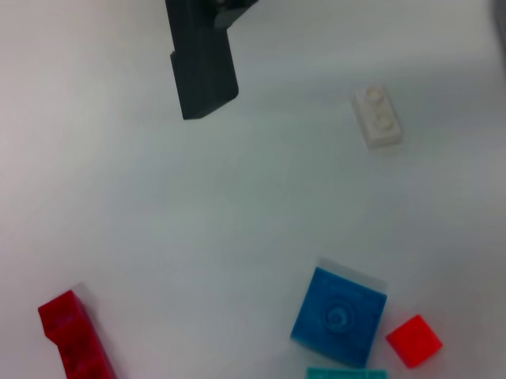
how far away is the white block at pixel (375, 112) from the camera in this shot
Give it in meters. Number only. 0.247
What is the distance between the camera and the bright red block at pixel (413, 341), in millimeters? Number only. 197
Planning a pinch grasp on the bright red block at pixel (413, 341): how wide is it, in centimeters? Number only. 1.7
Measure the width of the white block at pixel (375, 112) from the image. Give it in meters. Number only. 0.019
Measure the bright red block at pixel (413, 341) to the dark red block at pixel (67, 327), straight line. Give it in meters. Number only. 0.143
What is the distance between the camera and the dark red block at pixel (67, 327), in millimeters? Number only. 201
